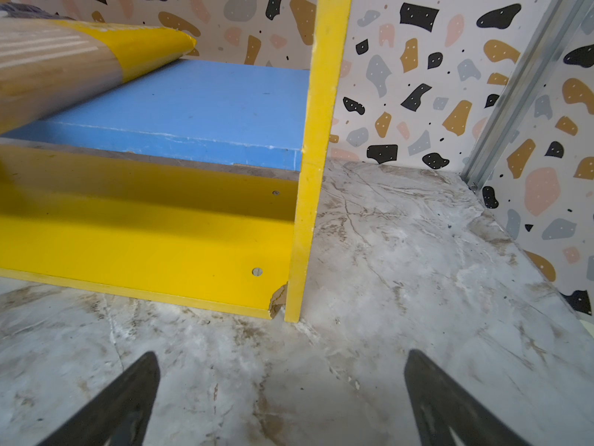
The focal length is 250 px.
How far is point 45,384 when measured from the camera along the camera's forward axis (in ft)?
0.514

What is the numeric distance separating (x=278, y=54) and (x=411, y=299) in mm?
387

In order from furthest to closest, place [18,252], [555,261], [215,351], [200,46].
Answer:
[200,46] > [555,261] > [18,252] > [215,351]

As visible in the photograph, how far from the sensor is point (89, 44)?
6.05 inches

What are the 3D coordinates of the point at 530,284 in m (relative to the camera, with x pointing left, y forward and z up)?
(-0.241, 0.274, -0.059)

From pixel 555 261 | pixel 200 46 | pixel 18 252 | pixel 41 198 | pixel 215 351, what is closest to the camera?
pixel 215 351

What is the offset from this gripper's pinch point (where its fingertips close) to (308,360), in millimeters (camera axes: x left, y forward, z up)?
(-15, 95, -47)

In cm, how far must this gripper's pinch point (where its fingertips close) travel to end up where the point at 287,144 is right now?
9.2

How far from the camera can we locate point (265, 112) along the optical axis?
0.519 feet

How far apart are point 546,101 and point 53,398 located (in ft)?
2.028

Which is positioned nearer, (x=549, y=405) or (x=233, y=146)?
(x=233, y=146)

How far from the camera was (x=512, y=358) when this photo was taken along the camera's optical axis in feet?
0.692

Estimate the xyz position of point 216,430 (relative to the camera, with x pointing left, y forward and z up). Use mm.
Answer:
(50, 152, -120)

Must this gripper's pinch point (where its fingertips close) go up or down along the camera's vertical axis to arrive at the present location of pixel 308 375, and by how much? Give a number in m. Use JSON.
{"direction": "down", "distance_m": 0.054}

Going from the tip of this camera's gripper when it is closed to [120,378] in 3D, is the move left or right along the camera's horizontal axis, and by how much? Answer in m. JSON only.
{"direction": "left", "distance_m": 0.048}

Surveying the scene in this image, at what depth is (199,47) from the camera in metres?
0.402

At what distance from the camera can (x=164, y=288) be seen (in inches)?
8.17

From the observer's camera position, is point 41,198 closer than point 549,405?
No

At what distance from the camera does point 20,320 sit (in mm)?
184

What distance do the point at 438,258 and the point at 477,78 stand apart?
304mm

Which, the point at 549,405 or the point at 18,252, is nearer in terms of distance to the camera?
the point at 549,405

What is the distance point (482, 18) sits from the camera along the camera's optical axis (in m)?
0.366

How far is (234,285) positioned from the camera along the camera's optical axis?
217 mm

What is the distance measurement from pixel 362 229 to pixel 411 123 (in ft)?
0.836

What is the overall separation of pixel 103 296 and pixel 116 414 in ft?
0.601

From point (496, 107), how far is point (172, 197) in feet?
1.698

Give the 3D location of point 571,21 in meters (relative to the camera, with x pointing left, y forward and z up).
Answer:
(-0.356, 0.345, 0.246)
